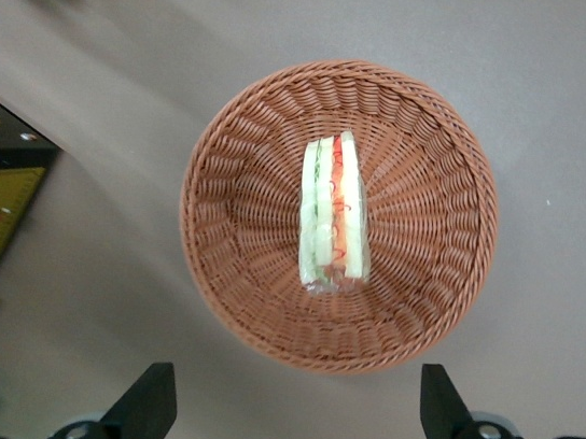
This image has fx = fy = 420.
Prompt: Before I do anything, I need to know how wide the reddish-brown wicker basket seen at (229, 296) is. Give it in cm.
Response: 29.0 cm

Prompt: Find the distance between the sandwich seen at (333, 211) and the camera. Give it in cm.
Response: 34.1 cm

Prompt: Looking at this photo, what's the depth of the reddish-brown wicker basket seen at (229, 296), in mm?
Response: 422 mm

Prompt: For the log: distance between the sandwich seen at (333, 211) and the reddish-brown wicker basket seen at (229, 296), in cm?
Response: 15.5 cm

